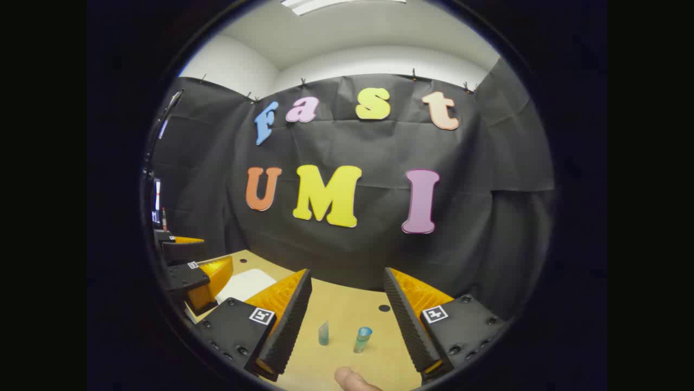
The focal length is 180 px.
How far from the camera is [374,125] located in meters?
0.737

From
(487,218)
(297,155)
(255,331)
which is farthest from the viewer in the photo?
(297,155)

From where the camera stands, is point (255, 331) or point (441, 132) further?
point (441, 132)

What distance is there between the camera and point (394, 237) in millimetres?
739

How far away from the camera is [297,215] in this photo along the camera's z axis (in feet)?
2.900

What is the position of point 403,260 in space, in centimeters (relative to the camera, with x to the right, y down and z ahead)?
(26.7, 24.4, 73.7)

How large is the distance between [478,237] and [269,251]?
3.705ft

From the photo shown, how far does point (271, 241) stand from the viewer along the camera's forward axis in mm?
973

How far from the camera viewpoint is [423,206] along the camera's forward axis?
693 mm

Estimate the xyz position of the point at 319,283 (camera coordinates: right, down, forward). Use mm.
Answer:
(-127, 418, 844)

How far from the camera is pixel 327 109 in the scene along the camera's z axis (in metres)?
0.811

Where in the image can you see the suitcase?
(245, 285)

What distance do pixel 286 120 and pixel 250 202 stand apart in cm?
62.2

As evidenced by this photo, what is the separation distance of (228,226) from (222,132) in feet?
2.626

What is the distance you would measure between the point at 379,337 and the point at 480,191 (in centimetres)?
79.2

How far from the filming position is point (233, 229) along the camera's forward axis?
110.4 centimetres

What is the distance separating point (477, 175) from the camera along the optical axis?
0.629 metres

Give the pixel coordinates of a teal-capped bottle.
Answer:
[362,339]

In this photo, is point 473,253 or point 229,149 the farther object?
point 229,149

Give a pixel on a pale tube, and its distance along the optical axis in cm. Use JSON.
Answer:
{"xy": [324, 333], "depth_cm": 39.6}
